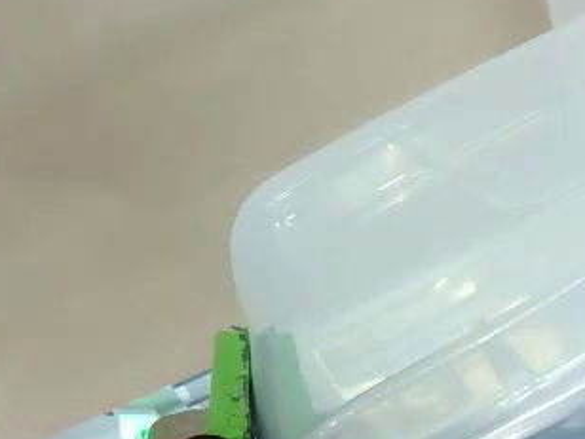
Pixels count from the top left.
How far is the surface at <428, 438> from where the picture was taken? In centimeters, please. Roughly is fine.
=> 10
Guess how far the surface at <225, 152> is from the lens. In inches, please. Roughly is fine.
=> 13
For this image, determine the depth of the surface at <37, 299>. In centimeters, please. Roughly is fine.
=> 34
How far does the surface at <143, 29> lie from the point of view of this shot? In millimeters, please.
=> 281
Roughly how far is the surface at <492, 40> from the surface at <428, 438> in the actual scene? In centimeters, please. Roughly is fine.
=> 28
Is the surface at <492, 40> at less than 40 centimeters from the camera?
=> yes
